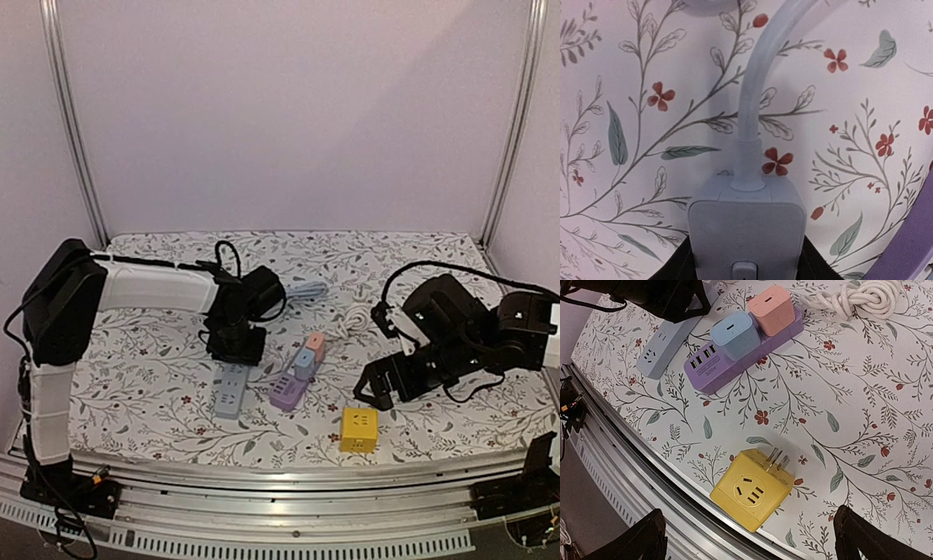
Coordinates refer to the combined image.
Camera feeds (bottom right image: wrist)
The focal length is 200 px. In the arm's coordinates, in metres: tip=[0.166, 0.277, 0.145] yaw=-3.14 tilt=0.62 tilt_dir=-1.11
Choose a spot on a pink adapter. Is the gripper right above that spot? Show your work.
Pink adapter: at (771, 309)
Where the gripper would land: (775, 488)
Error right in the image ≈ 0.005 m (as if seen from straight overhead; perspective puts the point's pixel left of the landing spot)
Error up in the image ≈ 0.164 m
Image right, in the arm's axes = (cos(yaw), sin(yaw)) = (cos(-3.14), sin(-3.14)) = (-1.000, -0.002)
Image up, in the arm's axes = (-sin(yaw), cos(yaw)) = (0.002, -1.000)
Move = error right × image right + error up × image up = 0.005 × (-1.000, -0.002) + 0.164 × (0.002, -1.000) = (-0.005, -0.164) m
Target = tip + move = (0.166, 0.277) + (-0.005, -0.164) = (0.161, 0.113) m
Distance to move = √((-0.005)² + (-0.164)²) = 0.164 m
Lined up (within 0.02 m)? 0.164 ≥ 0.02, so no
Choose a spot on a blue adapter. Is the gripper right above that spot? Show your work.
Blue adapter: at (735, 334)
Where the gripper would land: (775, 488)
Error right in the image ≈ -0.031 m
Error up in the image ≈ 0.142 m
Image right, in the arm's axes = (cos(yaw), sin(yaw)) = (cos(-3.14), sin(-3.14)) = (-1.000, -0.002)
Image up, in the arm's axes = (-sin(yaw), cos(yaw)) = (0.002, -1.000)
Move = error right × image right + error up × image up = -0.031 × (-1.000, -0.002) + 0.142 × (0.002, -1.000) = (0.031, -0.142) m
Target = tip + move = (0.166, 0.277) + (0.031, -0.142) = (0.197, 0.135) m
Distance to move = √(0.031² + (-0.142)²) = 0.145 m
Lined up (within 0.02 m)? 0.145 ≥ 0.02, so no
